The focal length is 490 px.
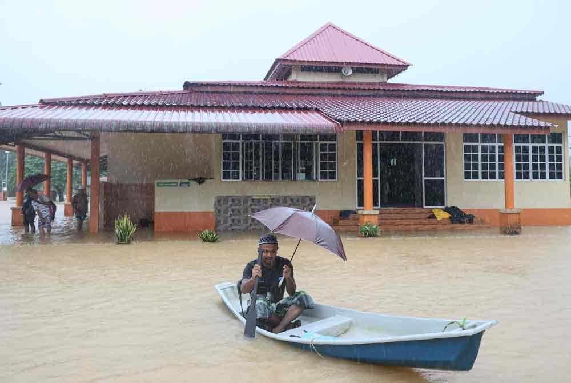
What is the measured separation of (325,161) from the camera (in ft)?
52.1

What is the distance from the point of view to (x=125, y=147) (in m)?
16.9

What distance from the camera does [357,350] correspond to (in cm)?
400

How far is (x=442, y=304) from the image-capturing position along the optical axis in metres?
6.20

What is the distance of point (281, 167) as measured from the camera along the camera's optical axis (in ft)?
51.2

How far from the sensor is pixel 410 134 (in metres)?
16.5

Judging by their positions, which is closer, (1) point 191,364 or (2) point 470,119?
(1) point 191,364

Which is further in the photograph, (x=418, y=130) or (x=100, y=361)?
(x=418, y=130)

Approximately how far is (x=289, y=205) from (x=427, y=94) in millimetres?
7289

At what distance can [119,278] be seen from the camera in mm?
7750

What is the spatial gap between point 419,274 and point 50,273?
6.17 metres

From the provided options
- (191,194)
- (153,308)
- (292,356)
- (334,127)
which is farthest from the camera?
(191,194)

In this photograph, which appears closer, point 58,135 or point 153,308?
point 153,308

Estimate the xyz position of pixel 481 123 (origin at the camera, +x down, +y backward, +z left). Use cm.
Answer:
(-192, -1363, -551)

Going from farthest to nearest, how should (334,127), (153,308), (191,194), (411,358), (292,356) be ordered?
1. (191,194)
2. (334,127)
3. (153,308)
4. (292,356)
5. (411,358)

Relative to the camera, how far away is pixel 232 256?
10148 millimetres

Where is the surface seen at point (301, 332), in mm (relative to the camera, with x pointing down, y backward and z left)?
(1339, -4613, -149)

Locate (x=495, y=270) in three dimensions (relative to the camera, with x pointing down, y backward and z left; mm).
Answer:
(1372, -8414, -3640)

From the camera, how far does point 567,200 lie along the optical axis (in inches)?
654

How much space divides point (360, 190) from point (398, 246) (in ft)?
15.0

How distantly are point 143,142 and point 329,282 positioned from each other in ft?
37.1

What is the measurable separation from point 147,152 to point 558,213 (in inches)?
565

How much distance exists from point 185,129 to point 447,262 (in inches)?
267
